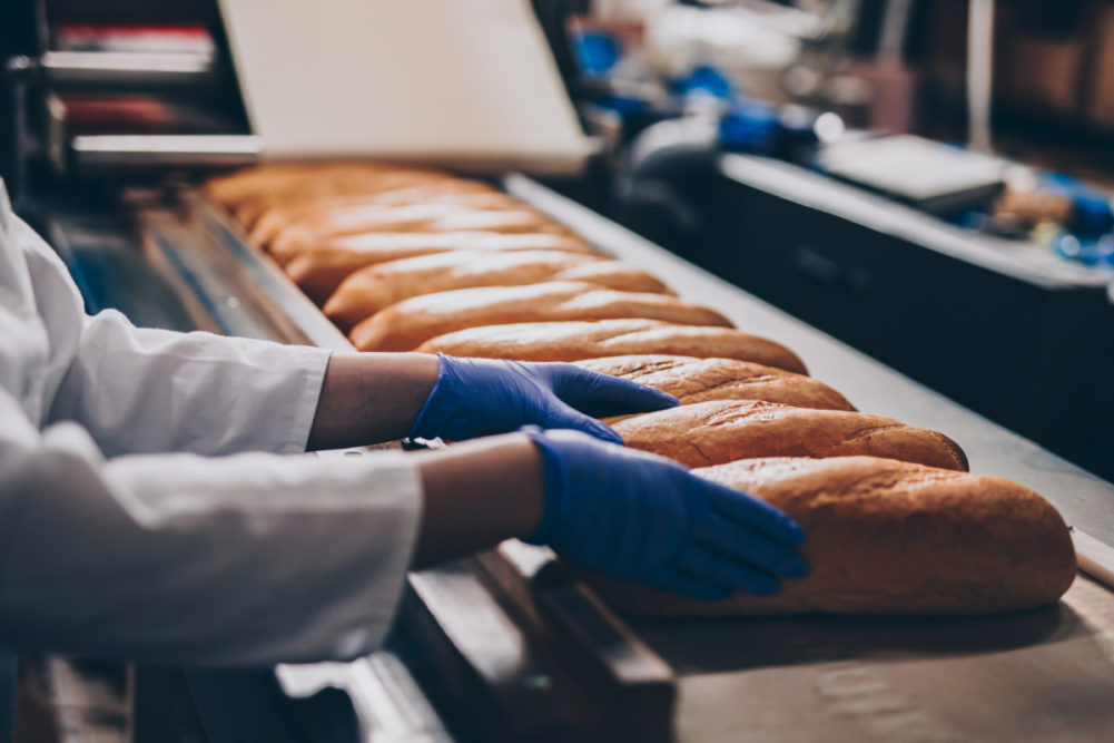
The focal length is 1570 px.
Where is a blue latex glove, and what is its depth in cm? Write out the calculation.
Pixel: (660, 522)
Opposite edges: (545, 482), (807, 574)
Size in the image = √((807 − 545)² + (574 − 482)²) = 278 px
Physical size ≈ 16.4 cm
Depth = focal length × physical size / size in the image = 1570 × 16.4 / 278 = 92.6 cm
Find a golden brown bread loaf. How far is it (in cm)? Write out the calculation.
Pixel: (889, 544)
Opposite edges: (589, 577), (1070, 537)
Size in the image = √((1070 − 589)² + (577 − 537)²) = 483 px
Physical size ≈ 30.9 cm
Depth = focal length × physical size / size in the image = 1570 × 30.9 / 483 = 100.4 cm
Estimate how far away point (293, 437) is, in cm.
105.9
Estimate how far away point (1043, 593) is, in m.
1.016
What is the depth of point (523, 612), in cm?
92.1
